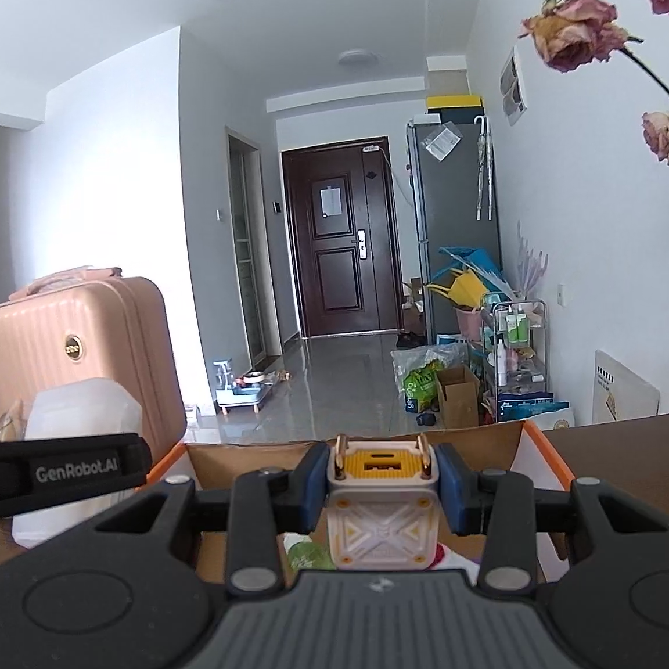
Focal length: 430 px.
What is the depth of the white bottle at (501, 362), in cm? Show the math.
Real size ≈ 21.4 cm
Edge pixels: (501, 339), (501, 386)
Apparent size = 386 - 339 = 47 px
Distance from the camera = focal length × real size / apparent size = 430 × 21.4 / 47 = 195.8 cm
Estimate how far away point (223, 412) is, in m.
2.851
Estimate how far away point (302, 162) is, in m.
4.368
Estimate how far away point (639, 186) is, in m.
0.909
